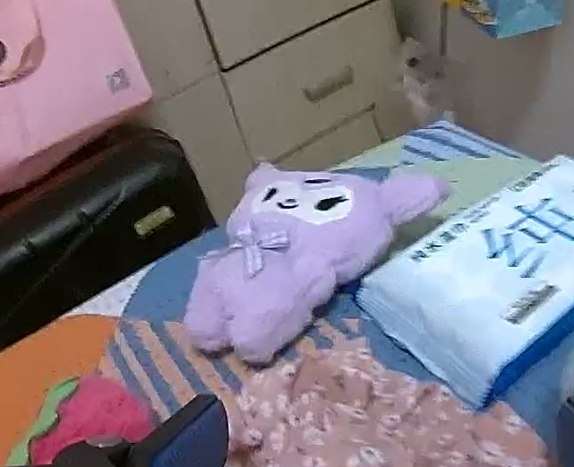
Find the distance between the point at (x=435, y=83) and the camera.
110.4cm

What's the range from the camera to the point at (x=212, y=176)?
107.0cm

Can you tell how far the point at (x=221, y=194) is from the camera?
109.4cm

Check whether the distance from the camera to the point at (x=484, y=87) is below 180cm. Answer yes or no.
Yes

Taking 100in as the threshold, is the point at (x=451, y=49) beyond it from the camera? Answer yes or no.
No

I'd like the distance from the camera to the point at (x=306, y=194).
28.6cm

